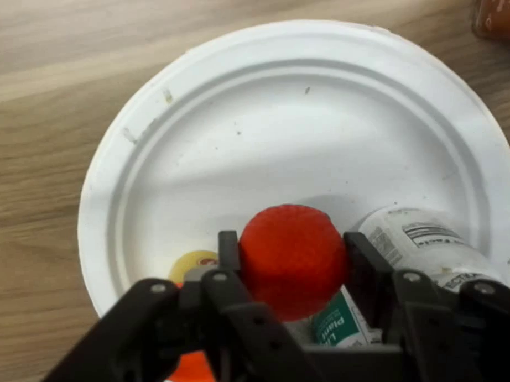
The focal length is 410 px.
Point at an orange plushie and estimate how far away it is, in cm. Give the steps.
Pixel: (291, 244)
Edge pixels: (281, 205), (305, 317)
Span in the image = √((305 − 281)² + (317 − 205)²) = 115 px
True span ≈ 4.6 cm
Distance from the camera = focal length × true span / span in the image = 410 × 4.6 / 115 = 16.4 cm
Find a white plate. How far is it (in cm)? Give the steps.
Pixel: (308, 112)
Edge pixels: (87, 176), (507, 144)
Span in the image = √((507 − 87)² + (176 − 144)²) = 421 px
True span ≈ 19.3 cm
Distance from the camera = focal length × true span / span in the image = 410 × 19.3 / 421 = 18.8 cm
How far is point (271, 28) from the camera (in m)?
0.173
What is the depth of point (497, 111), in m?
0.196
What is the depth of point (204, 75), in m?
0.180
